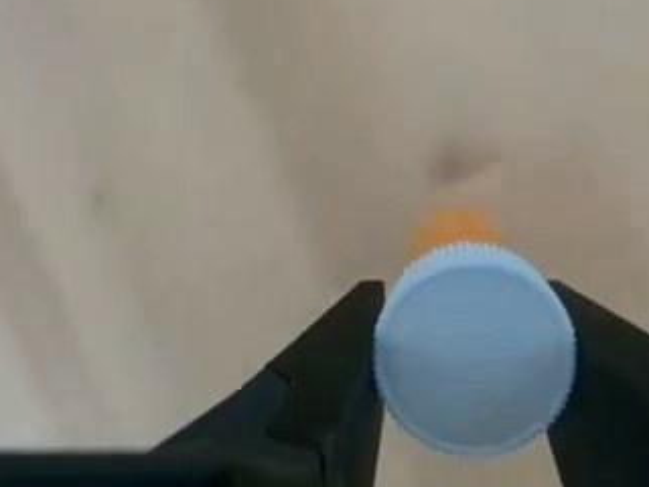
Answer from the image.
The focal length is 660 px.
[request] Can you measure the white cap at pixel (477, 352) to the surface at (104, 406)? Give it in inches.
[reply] 7.4 inches
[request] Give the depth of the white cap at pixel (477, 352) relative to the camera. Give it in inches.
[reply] 3.1 inches
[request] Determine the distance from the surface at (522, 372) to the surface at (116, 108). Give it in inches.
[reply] 7.4 inches
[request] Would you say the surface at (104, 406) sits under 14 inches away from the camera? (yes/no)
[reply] yes
